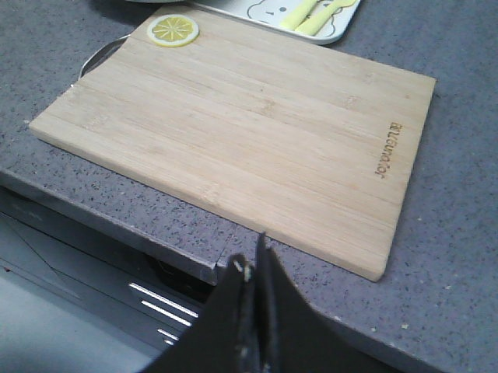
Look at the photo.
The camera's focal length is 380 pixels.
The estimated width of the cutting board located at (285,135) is 316 millimeters.
